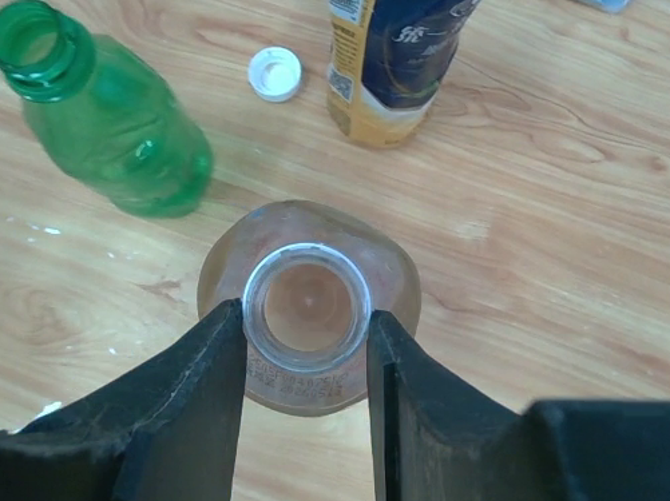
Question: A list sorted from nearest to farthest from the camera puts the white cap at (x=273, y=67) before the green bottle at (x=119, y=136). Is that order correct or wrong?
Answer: wrong

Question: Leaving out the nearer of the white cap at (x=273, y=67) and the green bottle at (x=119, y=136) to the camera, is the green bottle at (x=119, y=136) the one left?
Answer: no

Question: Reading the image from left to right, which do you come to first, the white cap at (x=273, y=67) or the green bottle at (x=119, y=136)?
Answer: the green bottle

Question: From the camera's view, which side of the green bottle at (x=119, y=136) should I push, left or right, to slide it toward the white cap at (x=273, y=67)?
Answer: left

